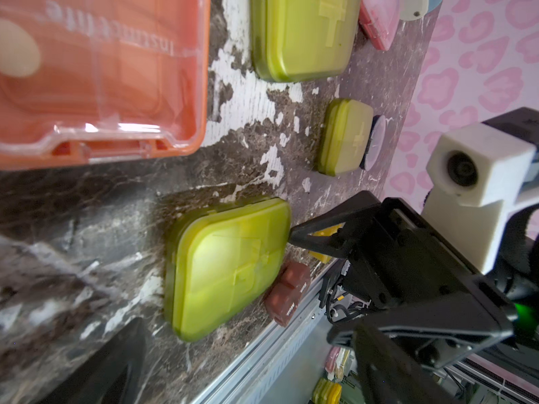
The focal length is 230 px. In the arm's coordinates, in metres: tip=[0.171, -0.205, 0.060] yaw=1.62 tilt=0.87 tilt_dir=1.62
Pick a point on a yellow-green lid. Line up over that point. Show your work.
Yellow-green lid: at (226, 248)
Spot straight below the gripper: (198, 287)
Gap right in the image ≈ 0.020 m
Gap up in the image ≈ 0.011 m
Image right, in the arm's axes = (cos(yaw), sin(yaw)) = (cos(1.62), sin(1.62)) = (-0.049, 0.999)
Image up, in the arm's axes = (-sin(yaw), cos(yaw)) = (-0.999, -0.049)
Move = gap right × image right + gap up × image up = 0.020 × (-0.049, 0.999) + 0.011 × (-0.999, -0.049) = (-0.012, 0.019) m
Target = tip + move = (0.171, -0.205) + (-0.012, 0.019) = (0.159, -0.186) m
Length of the move = √((-0.012)² + 0.019²) = 0.022 m
Lined up before moving (within 0.02 m)? 0.022 ≥ 0.02, so no
